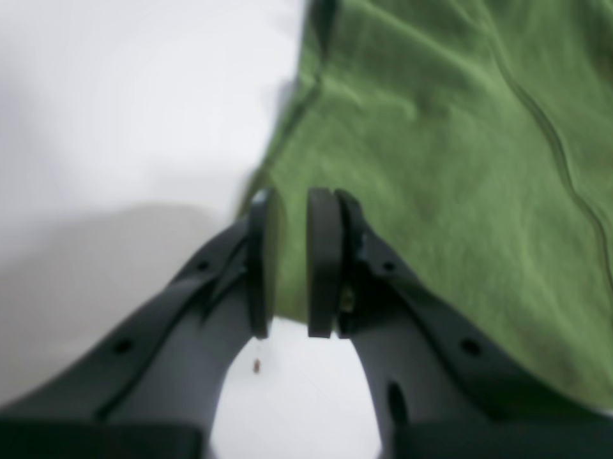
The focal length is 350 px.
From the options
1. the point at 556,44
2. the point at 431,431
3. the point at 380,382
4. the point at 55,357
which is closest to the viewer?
the point at 431,431

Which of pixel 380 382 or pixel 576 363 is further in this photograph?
pixel 576 363

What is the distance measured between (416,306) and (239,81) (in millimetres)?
126

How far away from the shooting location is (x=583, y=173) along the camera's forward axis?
6.52 inches

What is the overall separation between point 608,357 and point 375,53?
0.562 feet

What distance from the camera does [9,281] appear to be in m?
0.126

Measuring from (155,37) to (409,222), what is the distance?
13.7 centimetres

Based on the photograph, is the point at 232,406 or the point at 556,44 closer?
the point at 232,406

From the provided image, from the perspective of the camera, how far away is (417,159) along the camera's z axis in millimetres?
155

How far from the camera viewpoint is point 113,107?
0.144m

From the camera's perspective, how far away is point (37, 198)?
0.133 metres

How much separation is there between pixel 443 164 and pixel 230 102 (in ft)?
0.320

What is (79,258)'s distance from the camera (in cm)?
13.1

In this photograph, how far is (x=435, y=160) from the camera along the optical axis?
155 millimetres

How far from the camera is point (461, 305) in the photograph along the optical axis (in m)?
0.144

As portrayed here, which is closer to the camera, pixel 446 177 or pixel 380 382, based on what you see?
pixel 380 382

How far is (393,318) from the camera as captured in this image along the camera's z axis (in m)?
0.075

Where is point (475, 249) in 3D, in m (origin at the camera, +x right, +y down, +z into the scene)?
(0.072, 0.009, 0.149)

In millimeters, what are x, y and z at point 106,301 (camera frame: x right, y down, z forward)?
(-76, 27, 130)

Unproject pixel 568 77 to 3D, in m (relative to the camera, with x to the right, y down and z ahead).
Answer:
(0.131, -0.076, 0.175)

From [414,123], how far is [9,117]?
17.0cm

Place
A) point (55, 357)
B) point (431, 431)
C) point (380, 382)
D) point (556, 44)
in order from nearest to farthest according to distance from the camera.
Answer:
point (431, 431)
point (380, 382)
point (55, 357)
point (556, 44)

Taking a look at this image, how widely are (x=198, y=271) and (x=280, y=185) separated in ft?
0.234
